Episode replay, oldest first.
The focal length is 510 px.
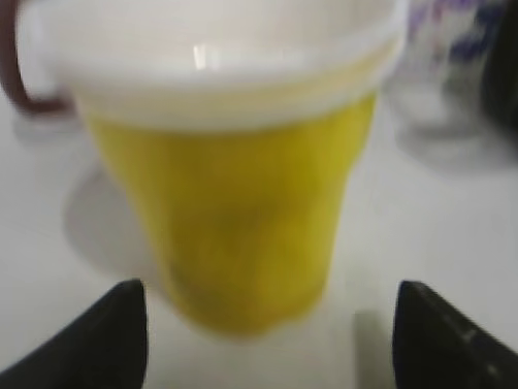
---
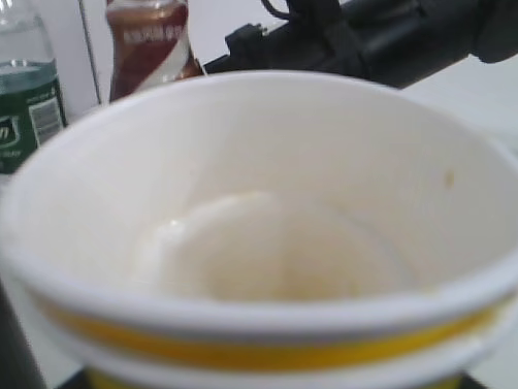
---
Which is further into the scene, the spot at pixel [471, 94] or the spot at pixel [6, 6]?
The spot at pixel [471, 94] is the farther one.
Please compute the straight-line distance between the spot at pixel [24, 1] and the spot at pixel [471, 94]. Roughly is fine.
They're about 383 millimetres apart.
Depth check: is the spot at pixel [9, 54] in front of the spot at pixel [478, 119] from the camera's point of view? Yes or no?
Yes
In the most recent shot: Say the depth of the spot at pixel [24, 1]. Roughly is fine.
Approximately 309 millimetres.
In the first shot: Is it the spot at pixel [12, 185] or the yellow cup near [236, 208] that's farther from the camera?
The spot at pixel [12, 185], by depth.
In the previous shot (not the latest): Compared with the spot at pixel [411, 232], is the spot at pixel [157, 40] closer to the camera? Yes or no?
Yes
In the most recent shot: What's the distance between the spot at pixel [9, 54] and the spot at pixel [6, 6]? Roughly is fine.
Around 30 millimetres, point to point.
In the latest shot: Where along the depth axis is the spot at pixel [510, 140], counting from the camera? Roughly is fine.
Roughly 390 millimetres.
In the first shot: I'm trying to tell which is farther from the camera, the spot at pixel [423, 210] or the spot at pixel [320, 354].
The spot at pixel [423, 210] lies farther out.
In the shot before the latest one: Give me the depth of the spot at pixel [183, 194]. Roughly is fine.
The spot at pixel [183, 194] sits about 94 millimetres away.
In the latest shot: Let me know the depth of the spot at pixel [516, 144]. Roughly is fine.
It's roughly 385 millimetres from the lens.
